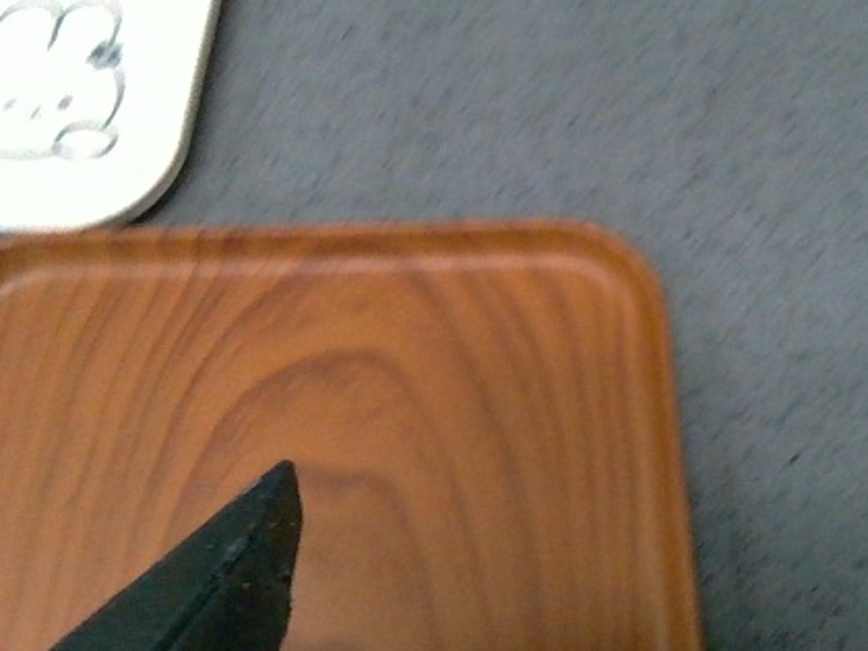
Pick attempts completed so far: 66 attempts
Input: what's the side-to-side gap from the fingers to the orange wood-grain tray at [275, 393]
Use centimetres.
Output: 7.9cm to the left
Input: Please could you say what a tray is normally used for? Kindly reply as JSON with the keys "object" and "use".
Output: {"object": "tray", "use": "carrying or holding items such as food and drinks"}
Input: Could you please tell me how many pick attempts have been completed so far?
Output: So far, 66 pick attempts have been completed.
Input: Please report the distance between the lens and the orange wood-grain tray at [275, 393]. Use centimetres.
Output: 23.6cm
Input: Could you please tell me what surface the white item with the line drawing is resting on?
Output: The white item is resting on a grey, speckled surface.
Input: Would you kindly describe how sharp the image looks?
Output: Somewhat blurry and grainy.
